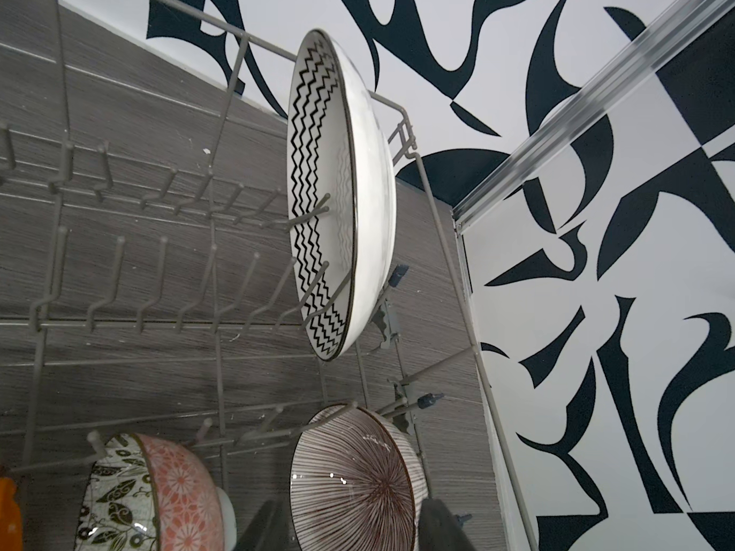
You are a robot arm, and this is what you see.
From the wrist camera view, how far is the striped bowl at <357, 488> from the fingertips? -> 18.0 cm
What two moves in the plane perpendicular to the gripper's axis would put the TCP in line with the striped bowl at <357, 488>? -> left 0.5 cm; down 13.6 cm
